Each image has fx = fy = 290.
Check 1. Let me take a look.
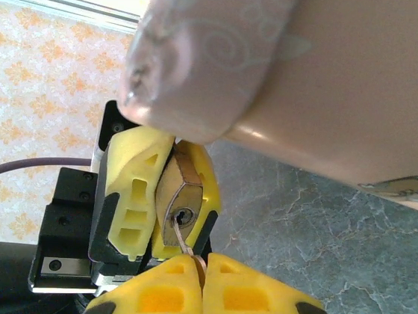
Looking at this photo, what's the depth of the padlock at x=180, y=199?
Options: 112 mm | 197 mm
112 mm

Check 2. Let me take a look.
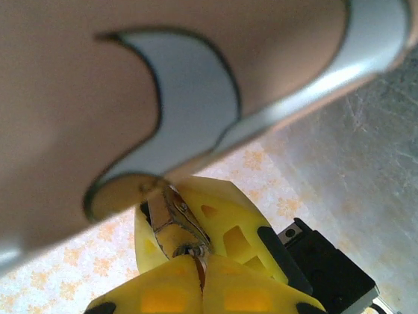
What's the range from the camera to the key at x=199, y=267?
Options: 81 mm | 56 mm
81 mm

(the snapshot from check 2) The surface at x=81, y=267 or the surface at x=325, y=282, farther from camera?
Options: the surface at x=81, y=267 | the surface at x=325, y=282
the surface at x=81, y=267

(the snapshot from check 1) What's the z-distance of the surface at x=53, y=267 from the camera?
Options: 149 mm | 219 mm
149 mm

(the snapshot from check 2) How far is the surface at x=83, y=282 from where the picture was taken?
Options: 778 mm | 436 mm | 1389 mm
778 mm

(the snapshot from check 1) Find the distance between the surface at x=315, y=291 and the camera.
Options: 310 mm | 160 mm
160 mm

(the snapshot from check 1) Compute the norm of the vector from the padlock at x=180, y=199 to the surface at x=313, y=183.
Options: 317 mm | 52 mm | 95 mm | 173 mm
95 mm

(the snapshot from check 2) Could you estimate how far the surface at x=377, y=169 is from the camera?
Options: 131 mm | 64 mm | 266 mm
131 mm

